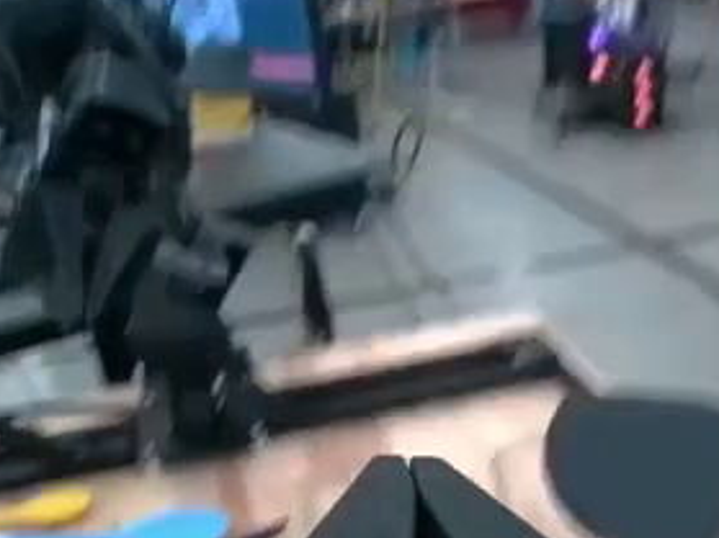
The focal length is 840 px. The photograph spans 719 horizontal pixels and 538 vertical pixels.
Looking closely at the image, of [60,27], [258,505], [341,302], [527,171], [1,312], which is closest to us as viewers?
[60,27]

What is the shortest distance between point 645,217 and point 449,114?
2451mm

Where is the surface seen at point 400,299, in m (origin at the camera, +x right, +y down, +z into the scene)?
(0.155, 0.125, 3.241)

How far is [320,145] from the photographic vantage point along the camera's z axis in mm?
1402

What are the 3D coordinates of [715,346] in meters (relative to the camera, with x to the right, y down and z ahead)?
(1.109, 0.246, 2.633)

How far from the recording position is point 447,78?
6.331 meters

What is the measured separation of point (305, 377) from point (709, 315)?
7.508 ft

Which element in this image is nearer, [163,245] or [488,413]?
[163,245]

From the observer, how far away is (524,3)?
611.2 cm

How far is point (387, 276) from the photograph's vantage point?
349.0 centimetres

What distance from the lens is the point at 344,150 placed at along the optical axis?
1343 mm

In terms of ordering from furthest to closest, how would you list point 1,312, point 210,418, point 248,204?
1. point 248,204
2. point 1,312
3. point 210,418

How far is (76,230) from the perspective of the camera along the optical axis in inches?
16.64

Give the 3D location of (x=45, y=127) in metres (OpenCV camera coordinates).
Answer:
(-0.170, -0.076, 0.452)

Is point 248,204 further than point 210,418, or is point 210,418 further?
point 248,204

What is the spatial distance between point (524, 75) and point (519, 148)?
1578mm

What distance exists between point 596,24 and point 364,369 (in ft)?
15.545

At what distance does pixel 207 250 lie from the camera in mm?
485

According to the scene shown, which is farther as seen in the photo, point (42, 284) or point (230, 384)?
point (230, 384)

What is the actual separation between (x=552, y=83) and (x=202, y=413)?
5015mm

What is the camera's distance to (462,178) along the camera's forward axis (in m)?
4.744

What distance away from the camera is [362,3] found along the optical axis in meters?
5.826

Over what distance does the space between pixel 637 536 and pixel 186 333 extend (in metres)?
0.436
